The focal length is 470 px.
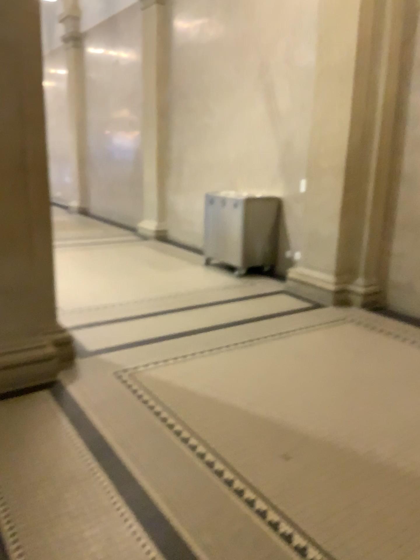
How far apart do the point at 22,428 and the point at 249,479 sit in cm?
128

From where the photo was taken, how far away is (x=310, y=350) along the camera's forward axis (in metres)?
3.71

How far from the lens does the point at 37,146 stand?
10.2 feet

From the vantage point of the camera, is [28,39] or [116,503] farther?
[28,39]

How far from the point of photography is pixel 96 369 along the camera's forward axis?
130 inches

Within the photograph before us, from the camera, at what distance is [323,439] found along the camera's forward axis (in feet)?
8.27

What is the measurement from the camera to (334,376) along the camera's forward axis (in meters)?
3.26

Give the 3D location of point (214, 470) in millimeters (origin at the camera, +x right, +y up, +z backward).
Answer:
(25, -940, -2264)

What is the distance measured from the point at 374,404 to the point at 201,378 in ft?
3.63

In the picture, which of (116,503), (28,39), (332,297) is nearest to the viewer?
(116,503)

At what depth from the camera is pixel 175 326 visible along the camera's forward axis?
418 cm

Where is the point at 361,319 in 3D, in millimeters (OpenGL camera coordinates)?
(1412, -424, -4402)

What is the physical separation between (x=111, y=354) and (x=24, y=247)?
3.40 feet

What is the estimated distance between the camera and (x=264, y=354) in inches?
142

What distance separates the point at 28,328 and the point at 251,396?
154 cm

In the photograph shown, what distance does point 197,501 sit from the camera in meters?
2.06

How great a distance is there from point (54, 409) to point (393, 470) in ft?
6.16

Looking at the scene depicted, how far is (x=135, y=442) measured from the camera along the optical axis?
2.48 meters

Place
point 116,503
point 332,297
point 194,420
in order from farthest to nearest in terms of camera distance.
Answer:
point 332,297 → point 194,420 → point 116,503

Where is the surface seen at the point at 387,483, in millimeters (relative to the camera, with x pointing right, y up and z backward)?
(822, -968, -2186)

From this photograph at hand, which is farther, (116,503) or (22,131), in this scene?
(22,131)

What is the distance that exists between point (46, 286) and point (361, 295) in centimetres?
307
